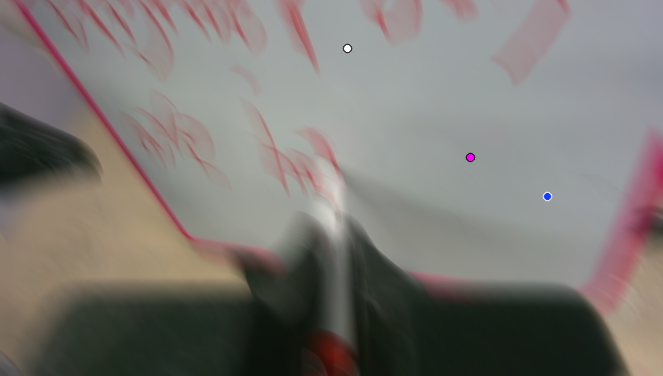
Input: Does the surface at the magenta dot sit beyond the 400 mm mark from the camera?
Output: No.
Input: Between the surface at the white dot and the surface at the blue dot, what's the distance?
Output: 123 mm.
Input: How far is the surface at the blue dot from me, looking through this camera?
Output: 170 mm.
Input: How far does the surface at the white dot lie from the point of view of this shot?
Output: 158 mm.
